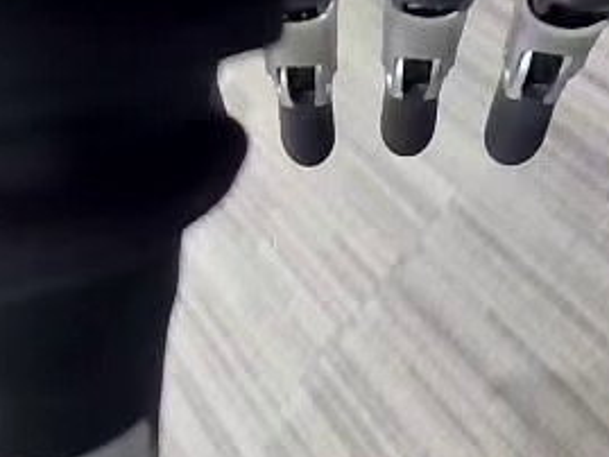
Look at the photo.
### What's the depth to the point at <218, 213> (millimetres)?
903 mm.

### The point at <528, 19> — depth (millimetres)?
126 mm.

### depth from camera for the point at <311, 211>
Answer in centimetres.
81.5 cm.

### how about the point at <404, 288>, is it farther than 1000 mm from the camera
No.

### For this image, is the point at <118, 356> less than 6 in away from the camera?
Yes.

